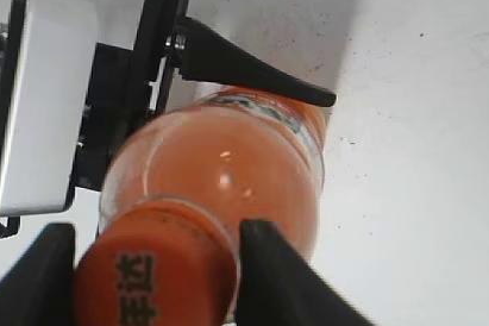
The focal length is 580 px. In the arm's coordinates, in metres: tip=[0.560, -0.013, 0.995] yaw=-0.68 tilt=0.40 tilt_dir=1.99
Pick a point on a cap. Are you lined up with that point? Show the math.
Cap: pixel (154, 308)
Going straight down, the gripper lands at: (159, 265)
Offset right in the picture ≈ 0.005 m
Offset up in the picture ≈ 0.002 m
Picture right, in the arm's axes = (cos(yaw), sin(yaw)) = (cos(-0.68), sin(-0.68)) = (0.778, -0.629)
Picture up, in the arm's axes = (-sin(yaw), cos(yaw)) = (0.629, 0.778)
Move = offset right × picture right + offset up × picture up = 0.005 × (0.778, -0.629) + 0.002 × (0.629, 0.778) = (0.005, -0.002) m
Target = tip + move = (0.560, -0.013) + (0.005, -0.002) = (0.565, -0.015) m
Distance to move = √(0.005² + (-0.002)²) = 0.005 m
Lined up (within 0.02 m)? 0.005 < 0.02, so yes
